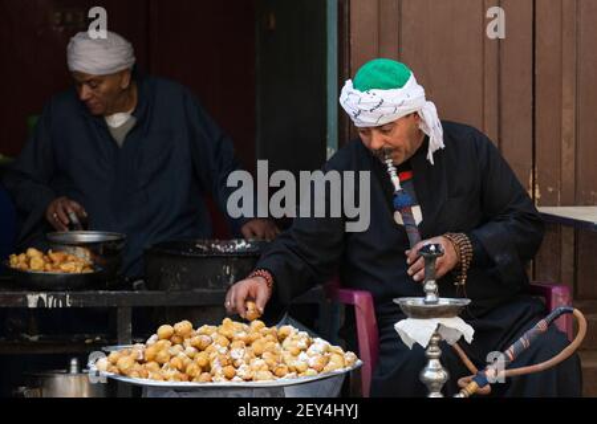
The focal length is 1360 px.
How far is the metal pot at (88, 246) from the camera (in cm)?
561.3
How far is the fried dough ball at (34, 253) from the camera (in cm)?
557.4
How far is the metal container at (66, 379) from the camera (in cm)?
545.7
